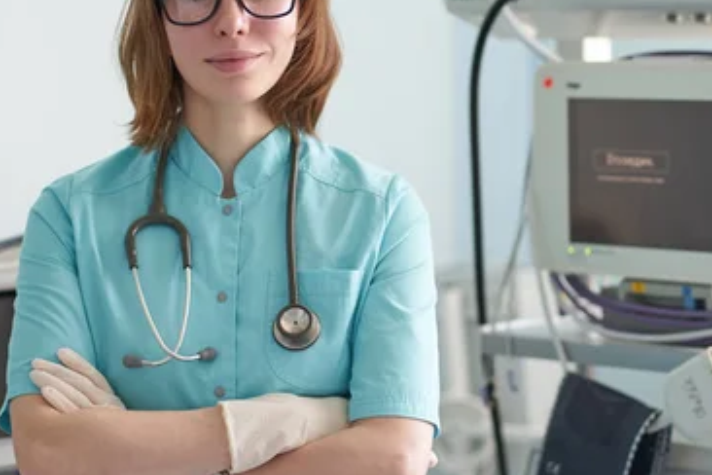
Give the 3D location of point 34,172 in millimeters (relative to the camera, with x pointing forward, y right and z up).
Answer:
(2901, -536, 109)

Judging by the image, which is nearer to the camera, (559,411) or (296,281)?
(296,281)

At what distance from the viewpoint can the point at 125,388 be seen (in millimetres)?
1624

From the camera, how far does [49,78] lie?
2.91 meters

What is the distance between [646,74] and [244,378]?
2.52ft

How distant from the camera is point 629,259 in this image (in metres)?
2.18

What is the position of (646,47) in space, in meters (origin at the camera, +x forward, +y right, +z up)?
(3.22, 0.54, 0.35)

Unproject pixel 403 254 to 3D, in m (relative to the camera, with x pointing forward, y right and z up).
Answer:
(1.65, 0.05, -0.02)

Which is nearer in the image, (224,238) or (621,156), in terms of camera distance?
(224,238)

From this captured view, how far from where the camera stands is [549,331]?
7.42 ft

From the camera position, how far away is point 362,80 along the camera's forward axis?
11.0 feet

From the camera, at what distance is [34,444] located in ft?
5.16

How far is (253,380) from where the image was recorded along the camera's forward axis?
1.61 metres

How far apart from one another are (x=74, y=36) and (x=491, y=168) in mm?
980

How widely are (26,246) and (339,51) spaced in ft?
1.17

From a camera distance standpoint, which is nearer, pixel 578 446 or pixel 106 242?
pixel 106 242

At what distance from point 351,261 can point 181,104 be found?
0.24 m

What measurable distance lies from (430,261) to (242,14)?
312 mm

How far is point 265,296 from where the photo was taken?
1620 mm

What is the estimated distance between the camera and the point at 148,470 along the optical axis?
1538mm

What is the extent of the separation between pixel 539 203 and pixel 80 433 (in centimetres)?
87
